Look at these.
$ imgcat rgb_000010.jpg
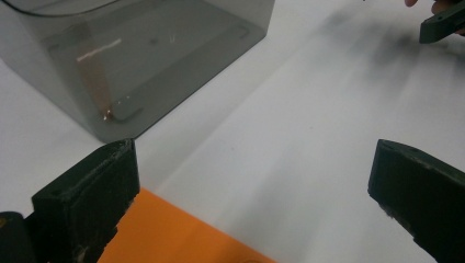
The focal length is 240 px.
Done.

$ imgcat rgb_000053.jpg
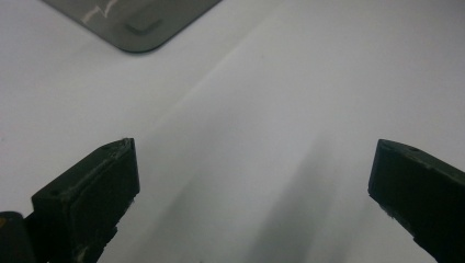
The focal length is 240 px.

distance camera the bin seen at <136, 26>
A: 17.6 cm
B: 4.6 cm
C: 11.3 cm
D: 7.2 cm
A

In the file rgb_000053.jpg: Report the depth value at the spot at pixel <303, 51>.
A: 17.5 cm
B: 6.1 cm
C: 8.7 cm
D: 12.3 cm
A

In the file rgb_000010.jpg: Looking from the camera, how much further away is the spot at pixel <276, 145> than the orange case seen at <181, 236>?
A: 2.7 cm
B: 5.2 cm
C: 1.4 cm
B

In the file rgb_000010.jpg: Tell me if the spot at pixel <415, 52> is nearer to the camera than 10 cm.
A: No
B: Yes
A

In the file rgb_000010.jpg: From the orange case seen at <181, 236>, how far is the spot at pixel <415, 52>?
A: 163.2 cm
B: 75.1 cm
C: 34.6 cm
C

